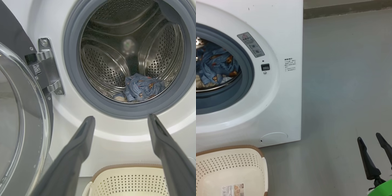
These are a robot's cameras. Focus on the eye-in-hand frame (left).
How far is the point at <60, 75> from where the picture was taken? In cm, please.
36.9 centimeters

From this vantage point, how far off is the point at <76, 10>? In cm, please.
28.6 centimeters

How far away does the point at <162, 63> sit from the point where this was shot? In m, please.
0.649 meters

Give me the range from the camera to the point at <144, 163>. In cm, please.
47.8 centimeters

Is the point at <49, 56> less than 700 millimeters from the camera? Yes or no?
yes

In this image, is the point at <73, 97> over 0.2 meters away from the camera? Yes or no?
yes

